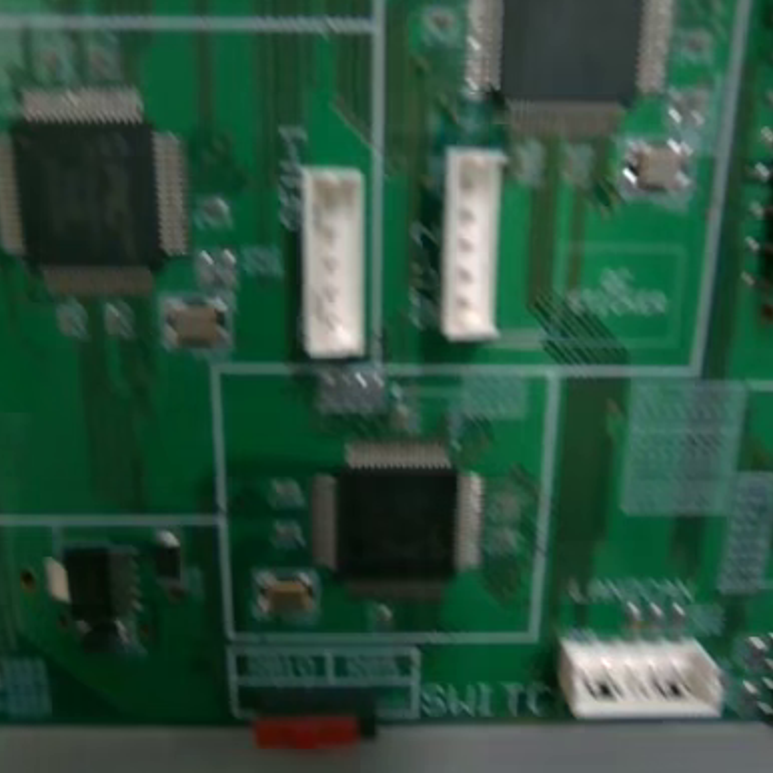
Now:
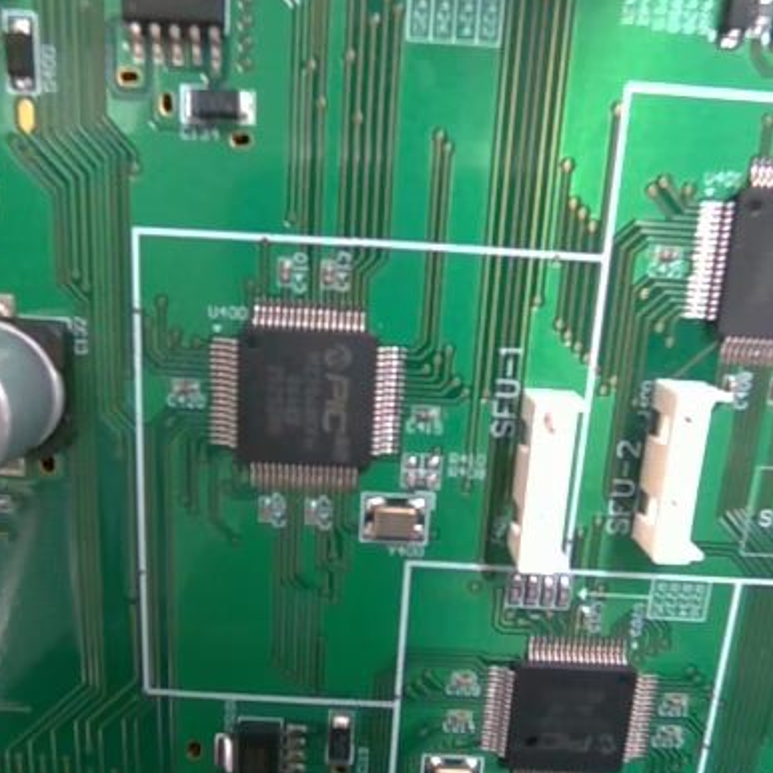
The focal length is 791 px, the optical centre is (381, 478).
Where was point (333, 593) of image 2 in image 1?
[144, 405]
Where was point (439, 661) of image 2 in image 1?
[259, 472]
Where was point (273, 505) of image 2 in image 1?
[73, 315]
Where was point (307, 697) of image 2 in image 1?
[131, 518]
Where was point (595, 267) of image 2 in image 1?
[369, 37]
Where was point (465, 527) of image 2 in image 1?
[269, 327]
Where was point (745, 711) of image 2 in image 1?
[576, 511]
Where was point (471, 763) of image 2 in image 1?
[305, 579]
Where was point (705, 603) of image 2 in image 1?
[523, 397]
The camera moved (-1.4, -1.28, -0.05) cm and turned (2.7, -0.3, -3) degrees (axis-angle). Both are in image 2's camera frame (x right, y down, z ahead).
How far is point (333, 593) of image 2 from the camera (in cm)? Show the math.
Same point in image 1: (144, 405)
Lens distortion: small
With the camera's turn undone = (144, 405) rotated by (-2.7, 0.3, 3) degrees = (152, 430)
Parallax in x = 152 - 333 = -181 px
Pixels from centre = 152 - 381 = -229 px
Depth = (focal length * move right - pixels from centre * move ahead) / parallax = (791 * (-1.4) - (-229) * (-0.05)) / (-181) = (-1107.4 - 11.45) / (-181) = -1118.85 / (-181) = 6.2 cm
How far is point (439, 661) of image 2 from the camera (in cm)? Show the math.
Same point in image 1: (259, 472)
Lens distortion: small
With the camera's turn undone = (259, 472) rotated by (-2.7, 0.3, 3) degrees = (263, 503)
Parallax in x = 263 - 439 = -176 px
Pixels from centre = 263 - 381 = -118 px
Depth = (focal length * move right - pixels from centre * move ahead) / parallax = (791 * (-1.4) - (-118) * (-0.05)) / (-176) = (-1107.4 - 5.9) / (-176) = -1113.3 / (-176) = 6.3 cm
